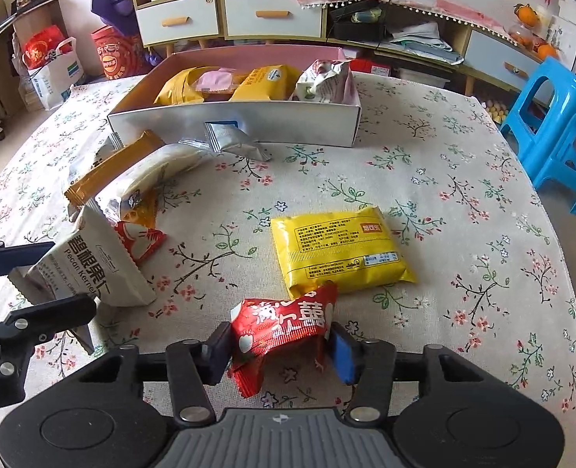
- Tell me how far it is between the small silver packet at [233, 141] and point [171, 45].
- about 119.9 centimeters
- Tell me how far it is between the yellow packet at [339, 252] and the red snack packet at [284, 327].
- about 6.8 centimeters
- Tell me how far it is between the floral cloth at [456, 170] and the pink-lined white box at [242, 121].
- about 21.9 centimeters
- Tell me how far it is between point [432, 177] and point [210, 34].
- about 111.3 centimeters
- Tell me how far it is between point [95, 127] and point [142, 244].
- about 27.8 centimeters
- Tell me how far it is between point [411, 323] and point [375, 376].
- about 10.9 centimeters
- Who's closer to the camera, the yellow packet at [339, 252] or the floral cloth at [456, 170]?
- the yellow packet
